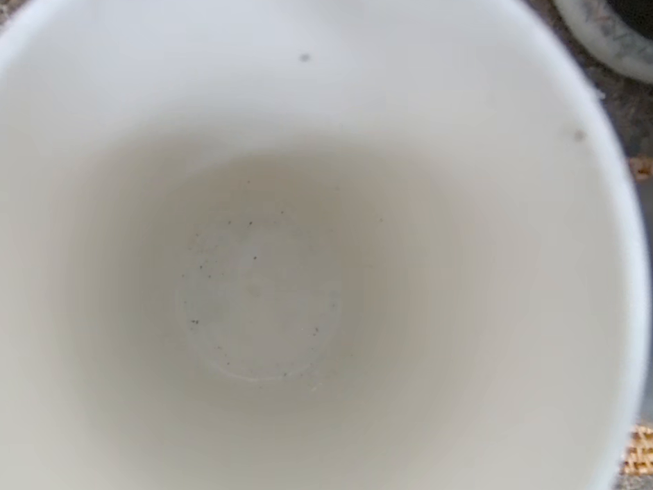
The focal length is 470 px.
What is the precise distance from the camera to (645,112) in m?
0.197

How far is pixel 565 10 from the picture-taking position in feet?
0.624

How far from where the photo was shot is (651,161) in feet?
0.638

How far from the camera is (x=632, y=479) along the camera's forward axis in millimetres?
181

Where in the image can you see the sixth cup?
(258,300)

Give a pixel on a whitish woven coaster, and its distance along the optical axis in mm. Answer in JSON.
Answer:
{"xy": [619, 40], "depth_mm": 191}
